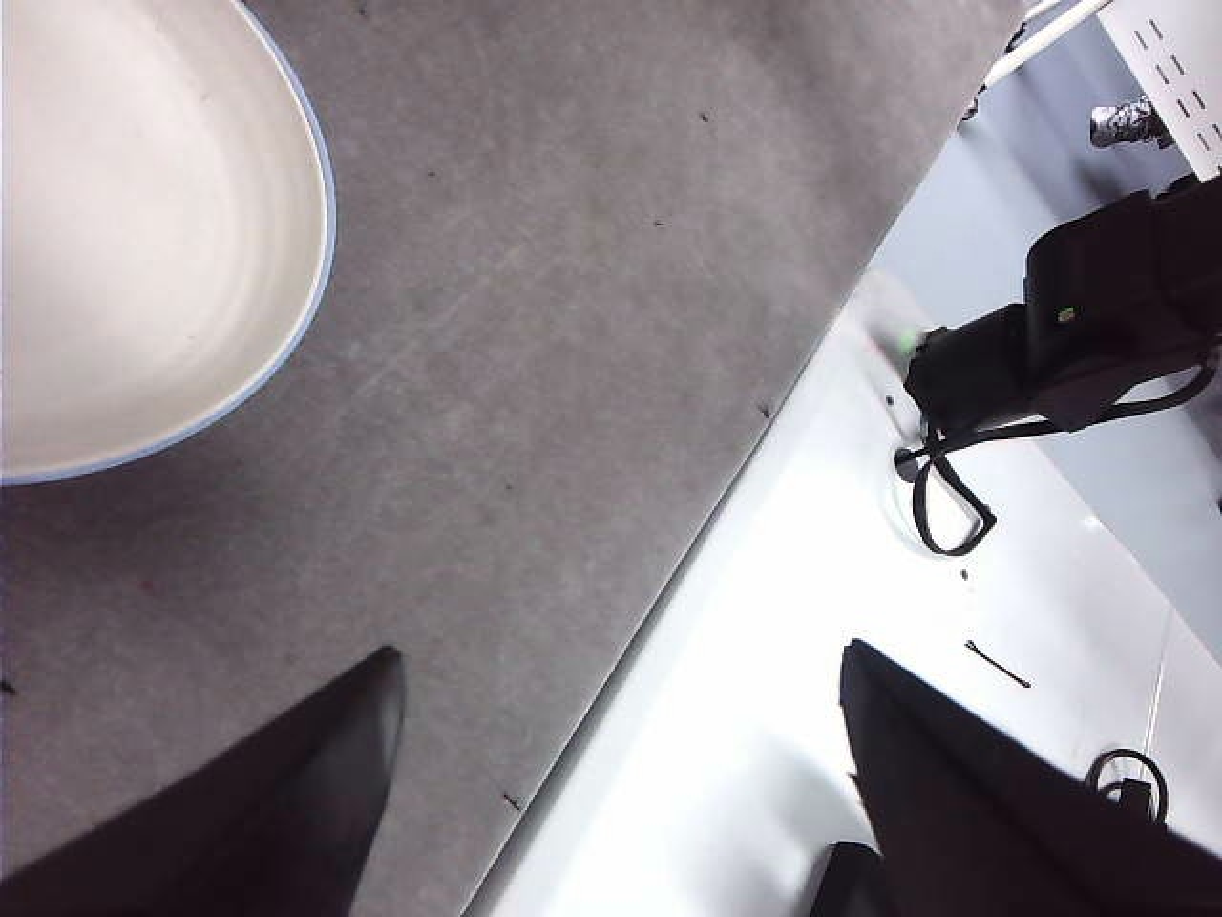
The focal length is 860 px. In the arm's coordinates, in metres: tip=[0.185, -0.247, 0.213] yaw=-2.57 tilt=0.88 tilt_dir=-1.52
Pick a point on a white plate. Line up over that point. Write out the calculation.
White plate: pixel (132, 209)
Where the gripper would land: (317, 748)
Gap right in the picture ~ -0.082 m
Gap up in the picture ~ 0.159 m
Picture right, in the arm's axes = (cos(yaw), sin(yaw)) = (cos(-2.57), sin(-2.57)) = (-0.841, -0.541)
Picture up, in the arm's axes = (-sin(yaw), cos(yaw)) = (0.541, -0.841)
Move = gap right * picture right + gap up * picture up = -0.082 * (-0.841, -0.541) + 0.159 * (0.541, -0.841) = (0.155, -0.089) m
Target = tip + move = (0.185, -0.247) + (0.155, -0.089) = (0.340, -0.336) m
Length of the move = sqrt(0.155**2 + (-0.089)**2) = 0.179 m
Lined up to begin with (within 0.02 m)? 0.179 >= 0.02, so no
